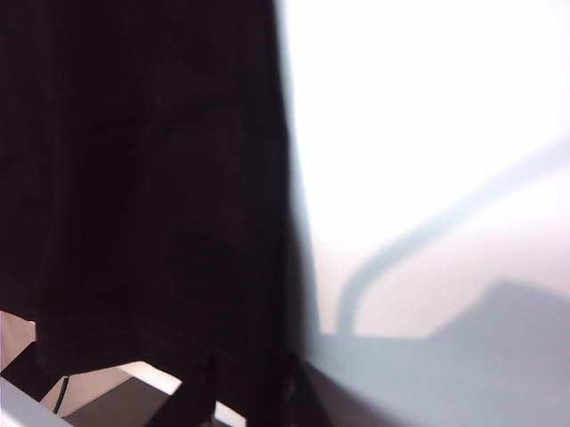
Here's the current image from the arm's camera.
is the spot at pixel column 522, row 302 nearer to camera compared to the spot at pixel column 223, row 179
[1] No [2] Yes
2
How much farther than the spot at pixel column 447, row 84 is the spot at pixel column 273, row 81 from the camera?
2.1 cm
The spot at pixel column 356, row 237 from the spot at pixel column 447, row 84, distance?
[1] 3.6 cm [2] 6.2 cm
1
